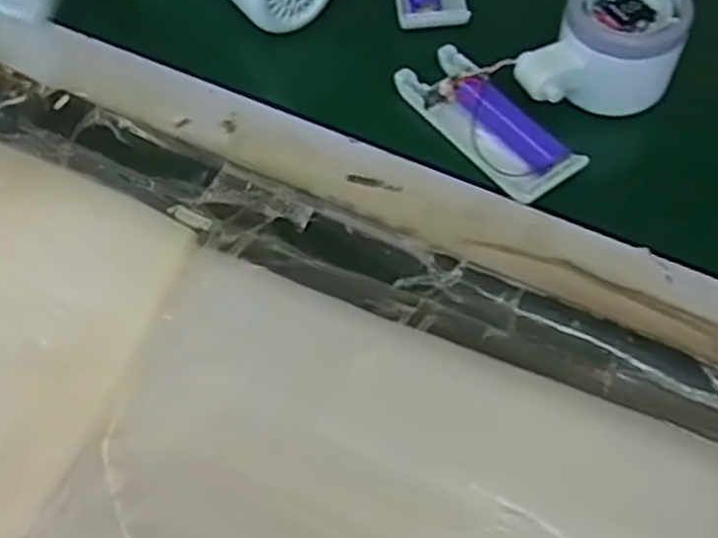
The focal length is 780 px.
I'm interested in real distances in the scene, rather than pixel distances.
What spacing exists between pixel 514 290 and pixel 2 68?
0.31 meters

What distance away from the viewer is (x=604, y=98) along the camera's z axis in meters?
0.39

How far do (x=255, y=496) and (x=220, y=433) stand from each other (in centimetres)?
2.9

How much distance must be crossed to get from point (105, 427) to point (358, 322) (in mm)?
113

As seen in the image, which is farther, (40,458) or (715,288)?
(715,288)

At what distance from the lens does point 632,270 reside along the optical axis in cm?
35.1

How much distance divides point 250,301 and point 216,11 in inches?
8.70

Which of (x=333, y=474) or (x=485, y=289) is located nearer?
(x=333, y=474)

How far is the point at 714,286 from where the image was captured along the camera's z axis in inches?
13.55

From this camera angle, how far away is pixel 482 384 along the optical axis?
1.066ft

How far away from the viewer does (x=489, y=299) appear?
344mm

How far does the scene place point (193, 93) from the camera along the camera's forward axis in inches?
16.72

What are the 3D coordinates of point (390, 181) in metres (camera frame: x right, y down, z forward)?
(0.015, -0.043, 0.384)

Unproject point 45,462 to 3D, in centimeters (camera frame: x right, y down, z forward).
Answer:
(-12.5, 7.7, 30.9)

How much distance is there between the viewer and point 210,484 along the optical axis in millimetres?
307

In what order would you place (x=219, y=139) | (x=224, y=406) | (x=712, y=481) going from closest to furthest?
(x=712, y=481), (x=224, y=406), (x=219, y=139)

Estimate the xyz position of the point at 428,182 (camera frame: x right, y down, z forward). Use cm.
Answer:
(3.4, -4.3, 38.4)

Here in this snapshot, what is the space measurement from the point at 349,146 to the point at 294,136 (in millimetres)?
30

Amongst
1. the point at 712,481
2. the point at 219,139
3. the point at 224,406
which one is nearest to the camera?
the point at 712,481

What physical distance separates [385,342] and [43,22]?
0.28 metres

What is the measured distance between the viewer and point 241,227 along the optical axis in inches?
14.66

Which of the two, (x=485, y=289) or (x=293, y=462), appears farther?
(x=485, y=289)

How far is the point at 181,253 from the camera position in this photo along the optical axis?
1.175 ft
